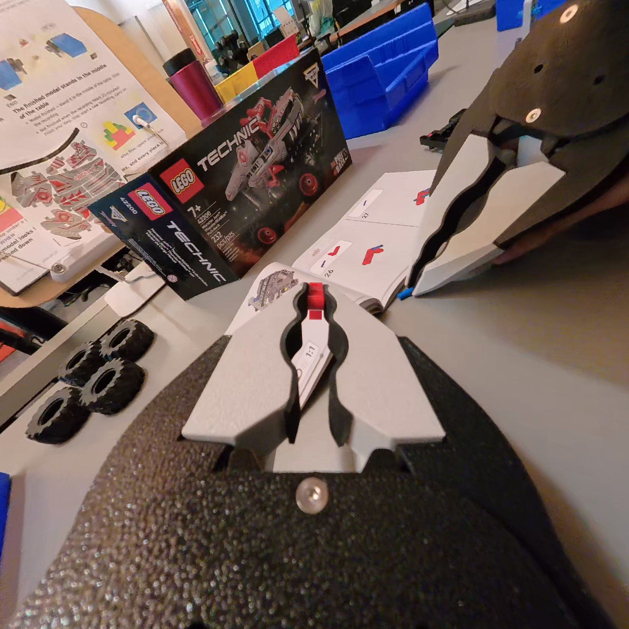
Q: How much farther than pixel 10,557 is pixel 106,321 from the camera?
Options: 40.1 cm | 21.4 cm
A: 21.4 cm
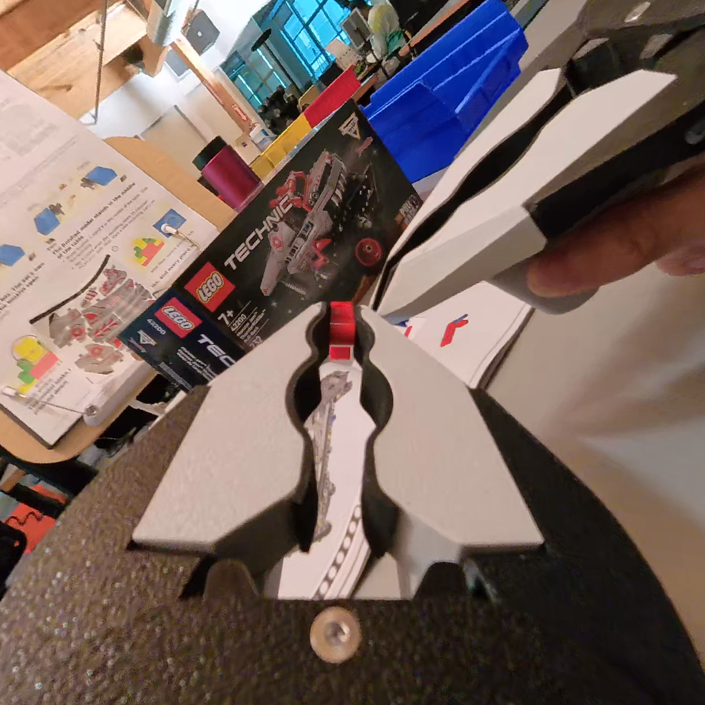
Q: How much farther than pixel 439,477 is pixel 398,291 from the camera?
Options: 9.7 cm | 13.6 cm | 19.1 cm | 6.9 cm
A: 6.9 cm
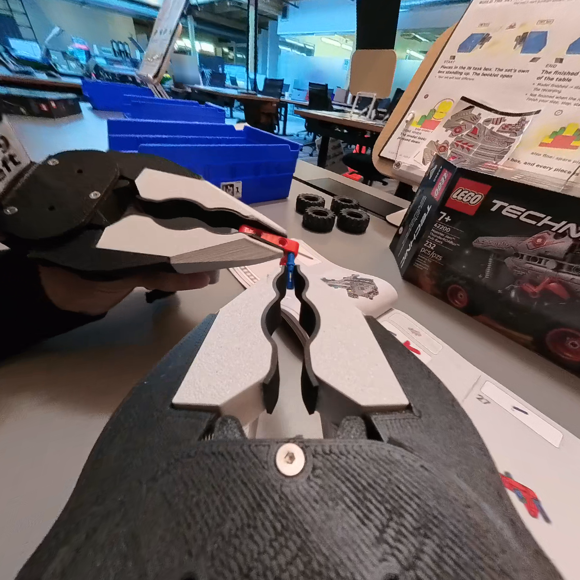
Q: How much farther than pixel 432,350 is pixel 259,162 from the camera?
Options: 38.0 cm | 5.0 cm | 19.4 cm | 9.9 cm
A: 19.4 cm
